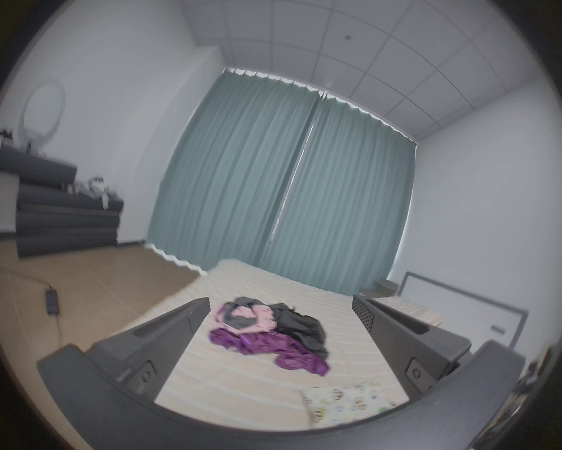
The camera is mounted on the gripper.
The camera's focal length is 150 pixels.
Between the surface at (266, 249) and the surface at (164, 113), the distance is 1.99 m.
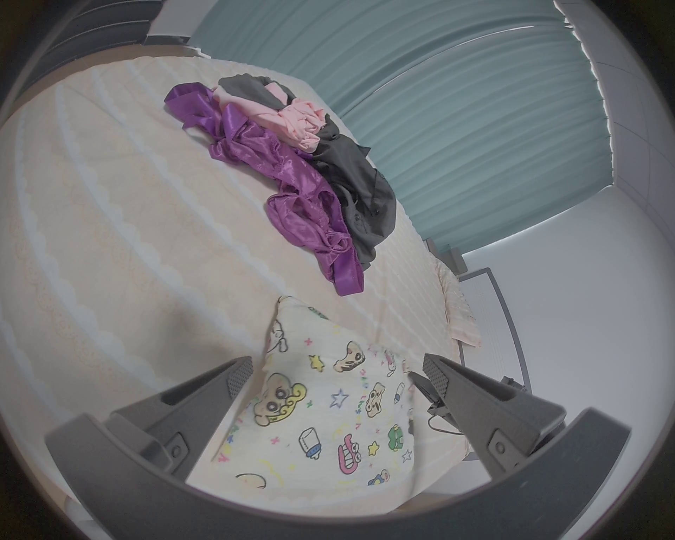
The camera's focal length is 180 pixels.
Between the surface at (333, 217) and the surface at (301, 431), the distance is 0.28 m.
